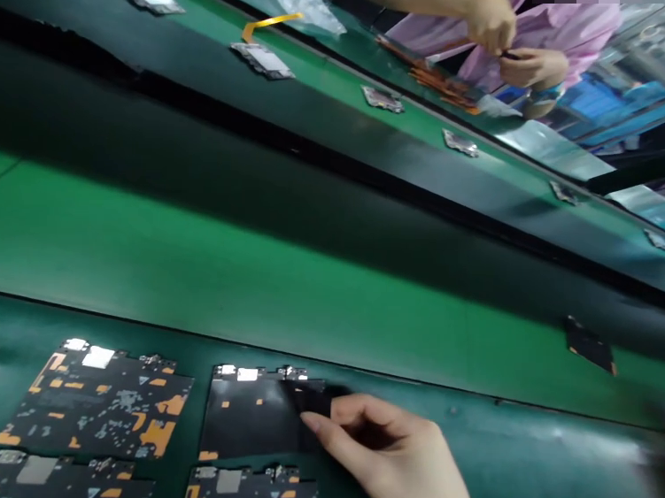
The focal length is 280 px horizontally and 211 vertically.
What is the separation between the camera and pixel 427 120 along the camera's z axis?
0.605 metres

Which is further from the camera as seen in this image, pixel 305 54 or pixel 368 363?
pixel 305 54

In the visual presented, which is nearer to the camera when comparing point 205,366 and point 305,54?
point 205,366

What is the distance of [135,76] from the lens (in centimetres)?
26.6

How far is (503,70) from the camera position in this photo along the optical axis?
0.697 m

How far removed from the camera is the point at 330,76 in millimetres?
491

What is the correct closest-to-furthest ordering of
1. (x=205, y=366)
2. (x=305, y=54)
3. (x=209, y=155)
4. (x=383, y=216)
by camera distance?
1. (x=205, y=366)
2. (x=209, y=155)
3. (x=383, y=216)
4. (x=305, y=54)

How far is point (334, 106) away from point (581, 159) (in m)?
0.863

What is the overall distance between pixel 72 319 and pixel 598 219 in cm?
105.0

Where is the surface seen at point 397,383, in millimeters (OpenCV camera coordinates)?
(53, 161, 279)

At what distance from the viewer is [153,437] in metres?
0.161

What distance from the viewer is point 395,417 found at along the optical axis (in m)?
0.211

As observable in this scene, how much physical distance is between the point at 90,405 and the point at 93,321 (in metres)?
0.066

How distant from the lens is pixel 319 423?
8.09 inches

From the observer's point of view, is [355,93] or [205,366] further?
[355,93]

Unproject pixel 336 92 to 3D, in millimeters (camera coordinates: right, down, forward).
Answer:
(2, -352, 485)

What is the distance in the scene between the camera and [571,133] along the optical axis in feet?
9.945

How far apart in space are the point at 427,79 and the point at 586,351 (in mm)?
732

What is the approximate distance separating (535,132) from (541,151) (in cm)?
14.3

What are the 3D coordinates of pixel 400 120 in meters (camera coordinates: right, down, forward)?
(0.115, -0.313, 0.552)

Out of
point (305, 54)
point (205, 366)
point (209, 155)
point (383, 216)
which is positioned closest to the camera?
point (205, 366)

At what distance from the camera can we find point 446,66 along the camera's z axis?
84.2cm

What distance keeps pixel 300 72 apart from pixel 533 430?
2.262 ft
